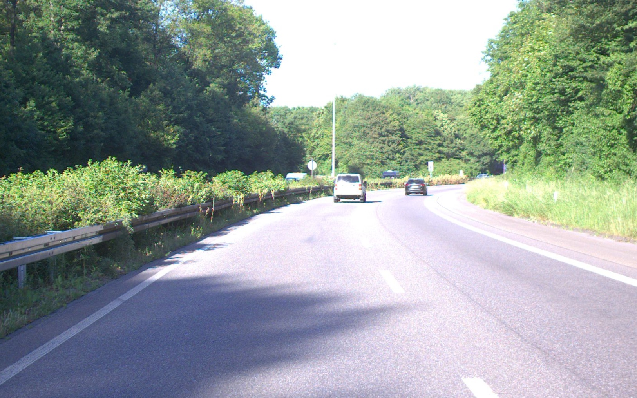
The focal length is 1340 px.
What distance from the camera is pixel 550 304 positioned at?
16.5 meters

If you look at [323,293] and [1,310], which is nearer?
[1,310]

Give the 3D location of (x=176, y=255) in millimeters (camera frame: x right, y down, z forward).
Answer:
(-2627, 1032, 24874)

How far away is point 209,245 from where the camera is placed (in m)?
28.8

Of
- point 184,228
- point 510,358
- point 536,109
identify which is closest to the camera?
point 510,358

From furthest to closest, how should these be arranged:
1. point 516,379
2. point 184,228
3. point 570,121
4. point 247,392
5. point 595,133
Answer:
1. point 570,121
2. point 595,133
3. point 184,228
4. point 516,379
5. point 247,392

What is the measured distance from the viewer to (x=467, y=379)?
401 inches

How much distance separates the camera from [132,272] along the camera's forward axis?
2081cm

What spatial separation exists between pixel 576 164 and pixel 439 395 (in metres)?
60.7

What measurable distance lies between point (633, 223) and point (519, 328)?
2240 cm

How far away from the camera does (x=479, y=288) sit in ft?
60.7

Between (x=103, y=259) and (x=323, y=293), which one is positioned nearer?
(x=323, y=293)

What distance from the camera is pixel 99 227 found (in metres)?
20.1

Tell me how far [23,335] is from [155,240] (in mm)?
15150

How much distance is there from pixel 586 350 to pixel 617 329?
182cm

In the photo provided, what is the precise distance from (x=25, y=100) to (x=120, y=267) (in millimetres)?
59497

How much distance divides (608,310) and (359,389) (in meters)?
6.91

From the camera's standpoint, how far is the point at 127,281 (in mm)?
19265

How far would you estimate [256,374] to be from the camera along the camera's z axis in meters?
10.5

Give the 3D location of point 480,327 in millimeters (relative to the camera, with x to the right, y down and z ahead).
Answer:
(1668, 1317, 13849)

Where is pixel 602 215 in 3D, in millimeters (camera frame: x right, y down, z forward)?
(8556, 495, 40447)

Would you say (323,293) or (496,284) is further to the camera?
(496,284)

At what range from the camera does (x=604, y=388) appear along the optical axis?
9967mm
